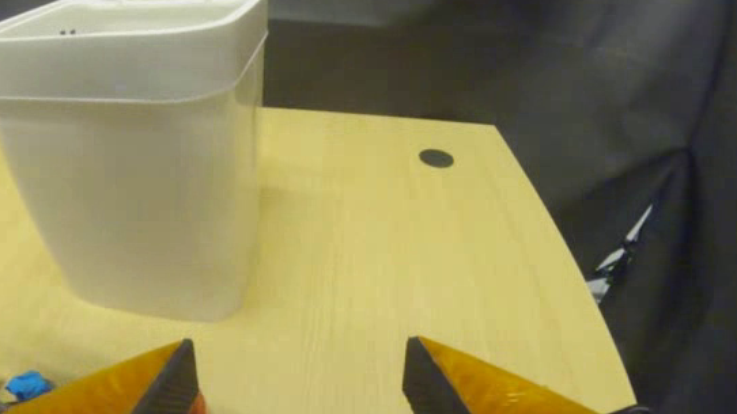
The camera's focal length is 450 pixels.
Input: How far back from the lens is the bin at (x=129, y=159)? Tell me briefly.
Output: Depth: 24.7 cm.
Input: Depth of point (x=490, y=274) from the viewer? Tell me briefly.
Output: Around 47.0 cm.
Input: Between point (x=163, y=173) and point (x=671, y=162), which is further from where the shot was taken? Tell me briefly.
Output: The more distant is point (x=671, y=162).
